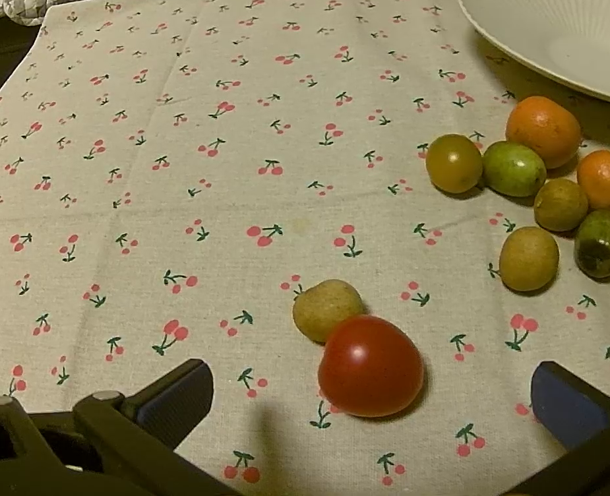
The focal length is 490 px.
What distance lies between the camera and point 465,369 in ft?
0.60

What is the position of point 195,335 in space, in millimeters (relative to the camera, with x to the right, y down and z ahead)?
(-49, 38, 210)

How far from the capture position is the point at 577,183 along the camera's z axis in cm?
21.5

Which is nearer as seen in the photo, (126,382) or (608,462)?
(608,462)

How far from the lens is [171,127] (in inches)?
11.77

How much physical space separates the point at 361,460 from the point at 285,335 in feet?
0.20

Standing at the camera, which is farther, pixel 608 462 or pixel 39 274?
pixel 39 274

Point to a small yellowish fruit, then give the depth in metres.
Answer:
(328, 309), 0.188 metres

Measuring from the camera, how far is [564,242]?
0.699 ft

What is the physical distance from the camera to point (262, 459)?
17.4cm

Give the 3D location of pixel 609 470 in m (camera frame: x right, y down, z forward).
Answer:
(0.047, 0.036, 0.061)

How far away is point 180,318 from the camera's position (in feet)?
0.71

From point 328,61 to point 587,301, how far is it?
22.7 centimetres

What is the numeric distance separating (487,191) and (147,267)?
0.577 feet

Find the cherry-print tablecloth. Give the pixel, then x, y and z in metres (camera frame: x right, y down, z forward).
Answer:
(181, 123), at (-0.080, -0.078, 0.300)

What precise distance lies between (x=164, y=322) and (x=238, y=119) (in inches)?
5.52

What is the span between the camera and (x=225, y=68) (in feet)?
1.09

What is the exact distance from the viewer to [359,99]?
290 mm

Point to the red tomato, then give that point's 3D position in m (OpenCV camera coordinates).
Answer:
(370,365), at (0.022, 0.040, 0.163)

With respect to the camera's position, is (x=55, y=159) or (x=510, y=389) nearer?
(x=510, y=389)
